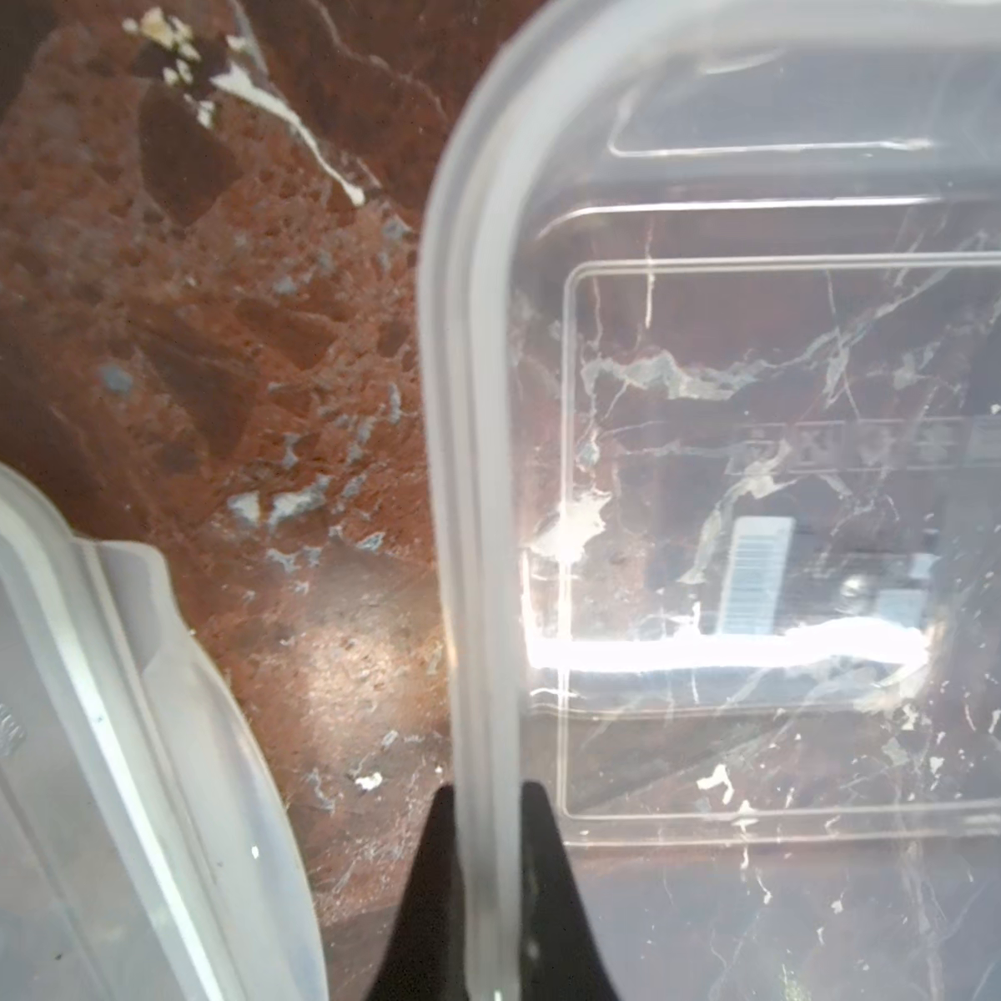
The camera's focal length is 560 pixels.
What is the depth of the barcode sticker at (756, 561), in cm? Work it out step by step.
Physical size ≈ 3.2 cm
Edges: (744, 634), (765, 516)
Size in the image = √((765 - 744)² + (634 - 516)²) = 120 px
Distance = focal length × physical size / size in the image = 560 × 3.2 / 120 = 14.9 cm
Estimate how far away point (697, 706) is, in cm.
15.8
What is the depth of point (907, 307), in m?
0.13
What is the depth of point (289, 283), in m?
0.10
